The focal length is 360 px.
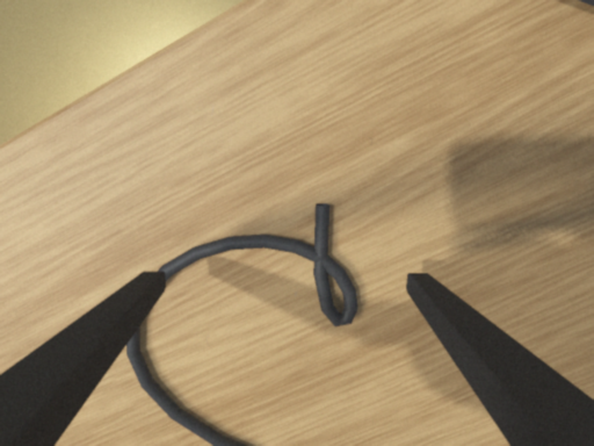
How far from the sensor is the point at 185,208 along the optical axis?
14.5 centimetres

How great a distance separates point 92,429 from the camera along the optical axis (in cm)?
17.4

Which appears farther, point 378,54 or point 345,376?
point 345,376

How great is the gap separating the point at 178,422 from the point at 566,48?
220 mm

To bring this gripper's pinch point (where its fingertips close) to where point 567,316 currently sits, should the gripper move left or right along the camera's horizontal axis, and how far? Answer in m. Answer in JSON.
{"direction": "right", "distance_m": 0.122}

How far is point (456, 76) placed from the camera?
13.1cm

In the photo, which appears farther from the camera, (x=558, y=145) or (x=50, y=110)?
(x=50, y=110)

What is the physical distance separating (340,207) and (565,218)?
0.091 metres

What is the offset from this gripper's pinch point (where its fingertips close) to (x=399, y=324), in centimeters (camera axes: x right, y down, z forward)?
(4.9, 2.5, 3.2)

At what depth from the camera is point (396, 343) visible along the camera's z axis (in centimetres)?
16.1

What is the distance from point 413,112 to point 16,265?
17.4 cm

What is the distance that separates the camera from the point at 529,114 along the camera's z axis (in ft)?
0.442

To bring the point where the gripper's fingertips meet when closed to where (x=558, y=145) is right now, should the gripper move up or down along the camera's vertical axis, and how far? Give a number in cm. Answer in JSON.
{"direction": "up", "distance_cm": 5.0}

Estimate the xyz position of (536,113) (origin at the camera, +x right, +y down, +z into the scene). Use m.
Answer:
(0.090, -0.041, 0.135)

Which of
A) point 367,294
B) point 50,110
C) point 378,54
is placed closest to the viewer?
point 378,54

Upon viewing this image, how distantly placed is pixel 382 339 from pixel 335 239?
52mm

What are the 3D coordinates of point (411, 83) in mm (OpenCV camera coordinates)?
(42, -52, 132)

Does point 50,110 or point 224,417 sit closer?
point 224,417

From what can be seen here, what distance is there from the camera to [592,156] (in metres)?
0.139

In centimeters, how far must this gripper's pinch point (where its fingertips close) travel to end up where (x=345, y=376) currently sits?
6.9

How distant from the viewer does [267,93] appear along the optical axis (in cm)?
13.4

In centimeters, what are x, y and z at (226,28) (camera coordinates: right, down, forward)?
(-2.5, -6.9, 12.8)

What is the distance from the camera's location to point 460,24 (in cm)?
12.7

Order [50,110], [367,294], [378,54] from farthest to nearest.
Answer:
[50,110], [367,294], [378,54]

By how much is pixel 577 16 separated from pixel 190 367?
0.676 feet

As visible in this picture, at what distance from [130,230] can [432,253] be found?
0.411 feet

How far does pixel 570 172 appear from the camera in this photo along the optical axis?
0.460 ft
